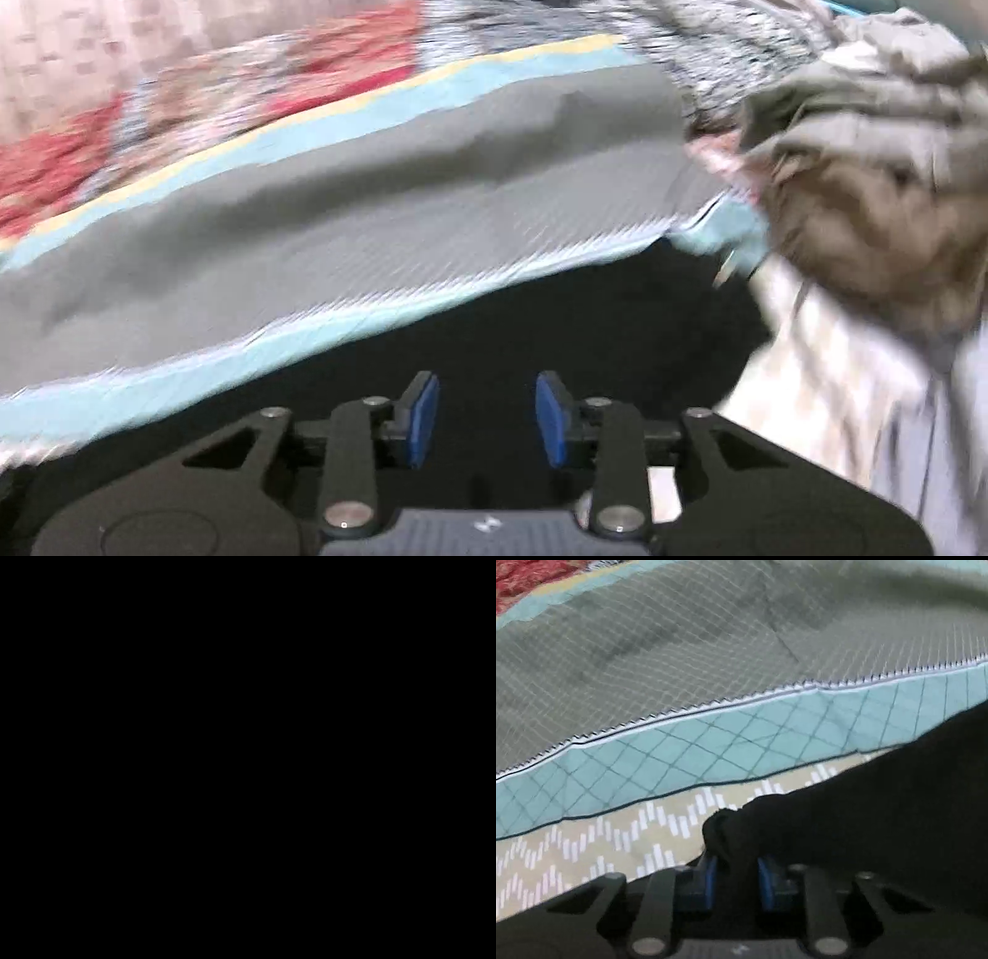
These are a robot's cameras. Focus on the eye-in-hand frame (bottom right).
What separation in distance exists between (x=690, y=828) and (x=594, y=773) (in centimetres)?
10.0

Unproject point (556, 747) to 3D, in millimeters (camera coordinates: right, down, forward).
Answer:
(-175, -14, 254)

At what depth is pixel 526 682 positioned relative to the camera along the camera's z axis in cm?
30.0

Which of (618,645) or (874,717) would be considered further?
(618,645)

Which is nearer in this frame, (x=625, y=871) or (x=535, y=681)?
(x=625, y=871)

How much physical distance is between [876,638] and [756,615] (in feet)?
0.462

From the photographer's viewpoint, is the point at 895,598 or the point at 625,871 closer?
the point at 625,871

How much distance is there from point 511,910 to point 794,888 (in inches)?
7.71

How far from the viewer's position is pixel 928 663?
11.08 inches

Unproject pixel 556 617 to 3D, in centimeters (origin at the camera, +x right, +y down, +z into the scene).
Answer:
(-23.5, -18.6, 31.1)

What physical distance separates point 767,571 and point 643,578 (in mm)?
149

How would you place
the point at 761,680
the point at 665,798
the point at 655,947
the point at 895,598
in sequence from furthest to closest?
the point at 895,598, the point at 761,680, the point at 665,798, the point at 655,947

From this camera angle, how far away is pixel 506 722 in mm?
285

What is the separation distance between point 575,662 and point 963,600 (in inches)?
21.98

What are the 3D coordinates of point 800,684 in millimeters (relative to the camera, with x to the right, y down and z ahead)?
(53, -68, 271)

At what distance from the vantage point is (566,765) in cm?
23.4

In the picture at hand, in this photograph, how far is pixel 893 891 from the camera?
0.251 feet

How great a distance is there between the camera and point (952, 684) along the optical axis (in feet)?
0.842

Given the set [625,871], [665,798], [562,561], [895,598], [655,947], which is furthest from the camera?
[562,561]

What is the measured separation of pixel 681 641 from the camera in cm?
32.4

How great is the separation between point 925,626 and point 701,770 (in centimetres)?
34.8

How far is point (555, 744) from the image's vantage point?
0.258 metres

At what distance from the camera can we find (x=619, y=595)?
313 millimetres
